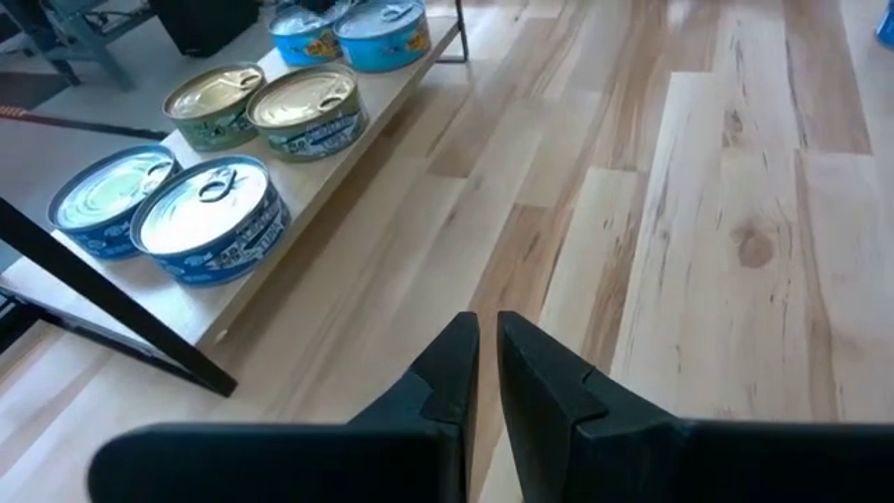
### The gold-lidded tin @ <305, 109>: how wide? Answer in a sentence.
The gold-lidded tin @ <305, 109> measures 76 mm across.

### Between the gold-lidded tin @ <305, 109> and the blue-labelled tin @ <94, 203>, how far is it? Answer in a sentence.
Going straight from the blue-labelled tin @ <94, 203> to the gold-lidded tin @ <305, 109> covers 152 mm.

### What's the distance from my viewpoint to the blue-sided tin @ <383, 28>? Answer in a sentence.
From the lens, the blue-sided tin @ <383, 28> is about 394 mm away.

